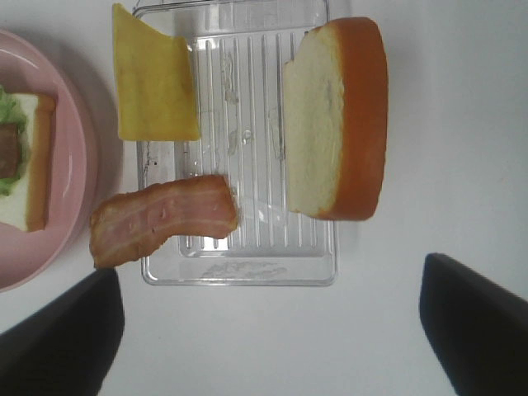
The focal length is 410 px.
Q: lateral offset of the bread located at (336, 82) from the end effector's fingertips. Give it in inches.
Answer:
1.3 in right
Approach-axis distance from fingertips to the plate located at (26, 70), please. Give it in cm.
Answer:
24.9 cm
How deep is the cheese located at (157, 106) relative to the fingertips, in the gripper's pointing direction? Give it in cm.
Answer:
19.1 cm
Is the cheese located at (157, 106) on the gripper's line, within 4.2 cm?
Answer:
no
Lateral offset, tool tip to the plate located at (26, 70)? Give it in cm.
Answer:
18.6 cm left
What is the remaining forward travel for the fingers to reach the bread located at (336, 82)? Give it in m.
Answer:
0.084 m
